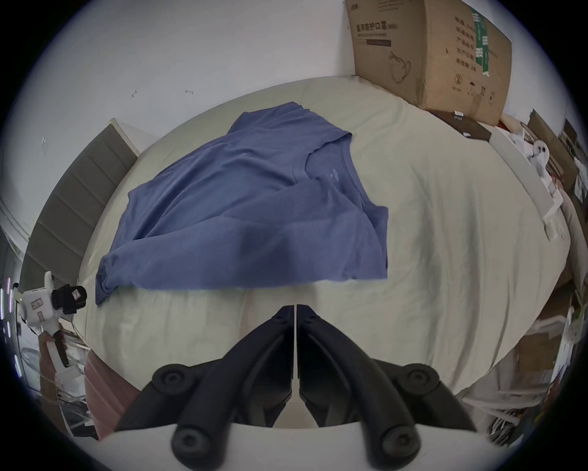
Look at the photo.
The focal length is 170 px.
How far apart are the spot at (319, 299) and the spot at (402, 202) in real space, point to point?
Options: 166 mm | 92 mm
166 mm
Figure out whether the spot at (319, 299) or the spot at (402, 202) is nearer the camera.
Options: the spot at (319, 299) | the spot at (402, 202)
the spot at (319, 299)
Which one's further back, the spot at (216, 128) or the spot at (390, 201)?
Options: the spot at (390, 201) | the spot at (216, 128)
the spot at (216, 128)
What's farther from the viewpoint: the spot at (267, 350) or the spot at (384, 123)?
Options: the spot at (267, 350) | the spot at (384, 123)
the spot at (384, 123)
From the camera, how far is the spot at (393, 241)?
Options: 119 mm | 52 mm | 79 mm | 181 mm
181 mm
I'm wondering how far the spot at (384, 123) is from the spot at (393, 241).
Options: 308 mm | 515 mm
308 mm
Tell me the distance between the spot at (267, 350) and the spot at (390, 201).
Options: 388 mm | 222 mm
222 mm
